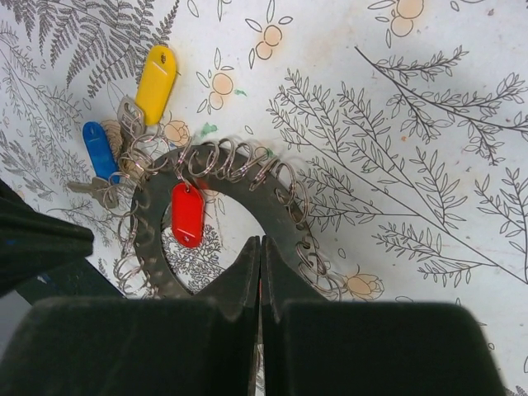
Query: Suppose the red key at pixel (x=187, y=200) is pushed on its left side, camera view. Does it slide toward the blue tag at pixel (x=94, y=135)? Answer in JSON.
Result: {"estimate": "no"}
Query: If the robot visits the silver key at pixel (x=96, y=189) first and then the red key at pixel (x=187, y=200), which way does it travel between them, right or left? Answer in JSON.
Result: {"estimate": "right"}
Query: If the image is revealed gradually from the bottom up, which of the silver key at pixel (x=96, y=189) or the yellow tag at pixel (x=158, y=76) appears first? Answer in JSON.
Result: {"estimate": "the silver key"}
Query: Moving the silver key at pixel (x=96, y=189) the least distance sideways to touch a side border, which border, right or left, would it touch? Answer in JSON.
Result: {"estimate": "left"}
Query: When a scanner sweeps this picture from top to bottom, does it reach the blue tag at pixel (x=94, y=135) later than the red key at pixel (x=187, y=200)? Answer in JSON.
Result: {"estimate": "no"}
